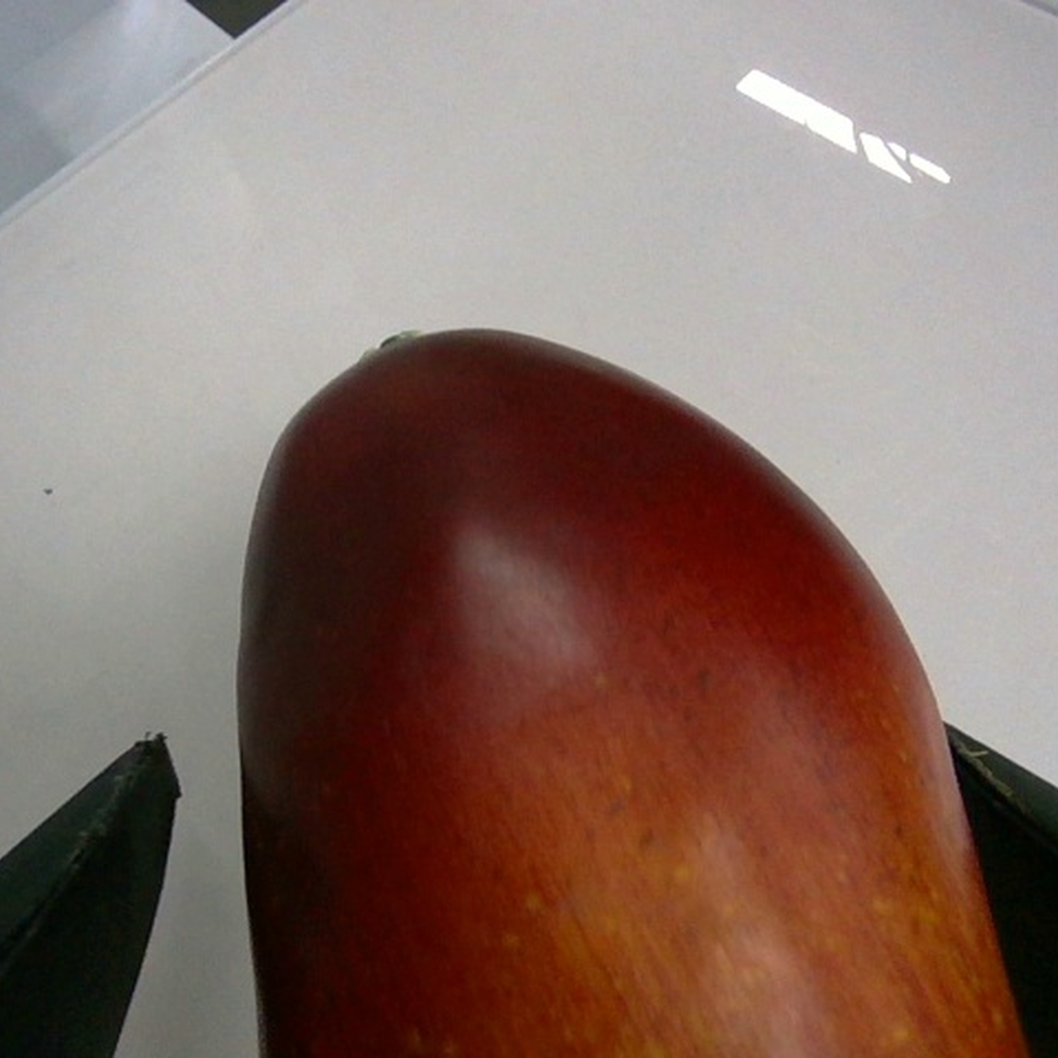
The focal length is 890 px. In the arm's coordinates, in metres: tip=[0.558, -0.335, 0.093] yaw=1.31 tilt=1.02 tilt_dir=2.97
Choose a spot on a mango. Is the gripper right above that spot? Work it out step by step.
Mango: pixel (567, 706)
Where the gripper would land: (531, 748)
Error right in the picture ≈ 0.006 m
Error up in the picture ≈ -0.007 m (measured parallel to the ground, though from here the point appears above the landing spot)
Picture right, in the arm's axes = (cos(yaw), sin(yaw)) = (cos(1.31), sin(1.31)) = (0.258, 0.966)
Picture up, in the arm's axes = (-sin(yaw), cos(yaw)) = (-0.966, 0.258)
Move = error right * picture right + error up * picture up = 0.006 * (0.258, 0.966) + (-0.007) * (-0.966, 0.258) = (0.008, 0.004) m
New position = tip + move = (0.558, -0.335) + (0.008, 0.004) = (0.566, -0.331) m
Distance to move = sqrt(0.008^2 + 0.004^2) = 0.009 m
Lined up (within 0.02 m)? 0.009 < 0.02, so yes
